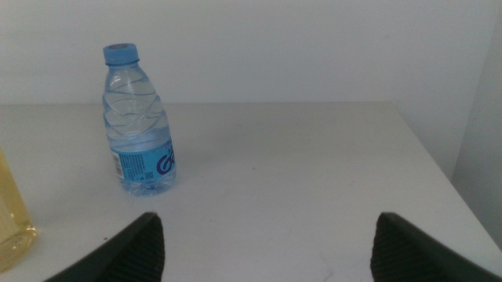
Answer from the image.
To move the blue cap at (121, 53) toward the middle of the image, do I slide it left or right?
right

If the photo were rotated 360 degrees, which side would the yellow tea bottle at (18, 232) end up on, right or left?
left

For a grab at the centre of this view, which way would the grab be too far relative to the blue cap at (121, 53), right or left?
right

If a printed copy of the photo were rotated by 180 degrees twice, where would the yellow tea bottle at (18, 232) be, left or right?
left

